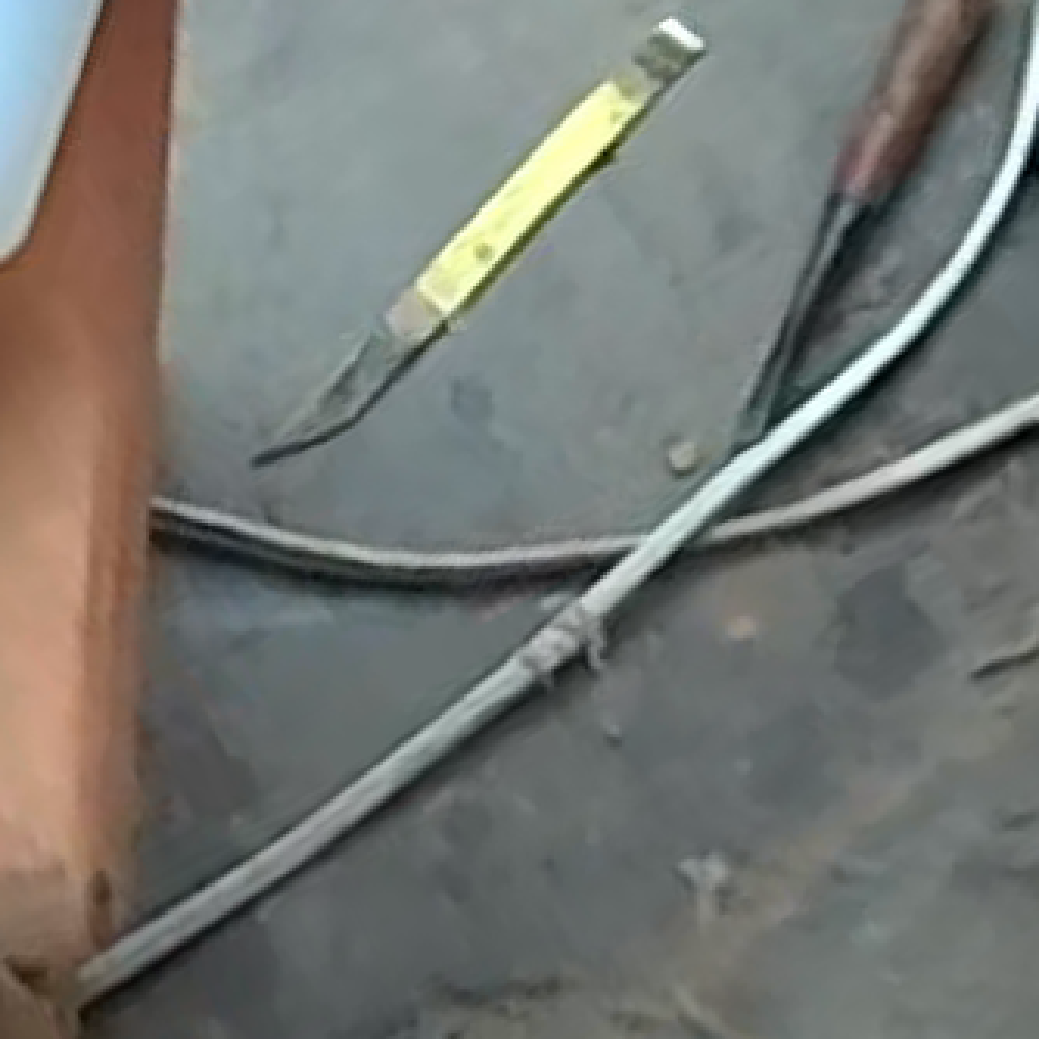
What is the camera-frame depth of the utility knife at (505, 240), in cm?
63.3
